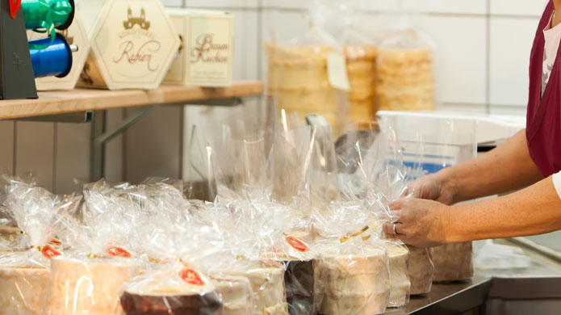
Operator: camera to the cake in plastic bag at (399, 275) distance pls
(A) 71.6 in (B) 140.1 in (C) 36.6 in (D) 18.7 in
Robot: (A)
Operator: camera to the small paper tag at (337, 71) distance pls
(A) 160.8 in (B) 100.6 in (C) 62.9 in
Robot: (B)
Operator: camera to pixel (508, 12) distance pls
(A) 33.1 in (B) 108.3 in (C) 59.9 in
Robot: (B)
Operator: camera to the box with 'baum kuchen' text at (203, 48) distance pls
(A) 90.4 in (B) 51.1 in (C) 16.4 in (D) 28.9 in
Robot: (A)
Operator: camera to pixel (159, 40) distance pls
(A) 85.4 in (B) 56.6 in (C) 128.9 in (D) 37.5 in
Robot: (A)
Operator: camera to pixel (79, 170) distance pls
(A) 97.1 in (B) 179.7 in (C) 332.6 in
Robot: (A)
